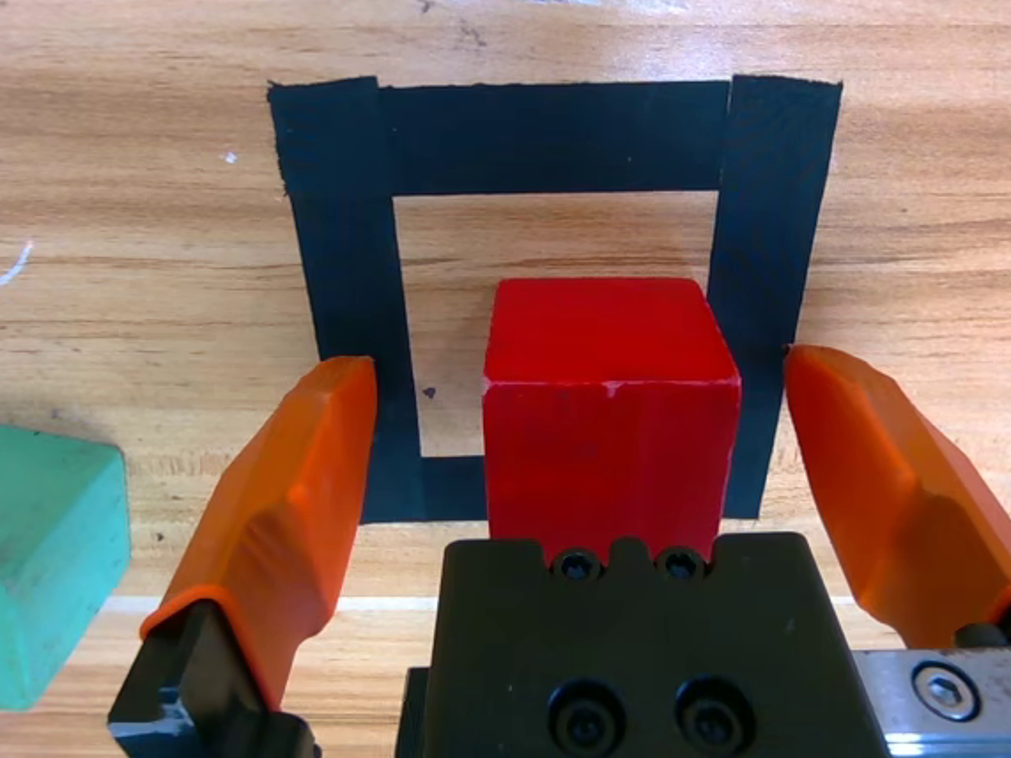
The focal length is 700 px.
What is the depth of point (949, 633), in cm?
9.0
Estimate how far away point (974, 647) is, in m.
0.078
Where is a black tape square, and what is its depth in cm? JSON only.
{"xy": [558, 139], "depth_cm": 12.8}
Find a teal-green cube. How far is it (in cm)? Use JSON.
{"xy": [36, 556], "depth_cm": 13.5}
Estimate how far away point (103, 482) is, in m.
0.155
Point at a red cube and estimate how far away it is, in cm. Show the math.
Location: (608, 409)
Endpoints: (484, 421), (737, 421)
Size in the image = 737 - 484 = 253 px
Actual size ≈ 3.9 cm
Depth = focal length · actual size / size in the image = 700 · 3.9 / 253 = 10.8 cm
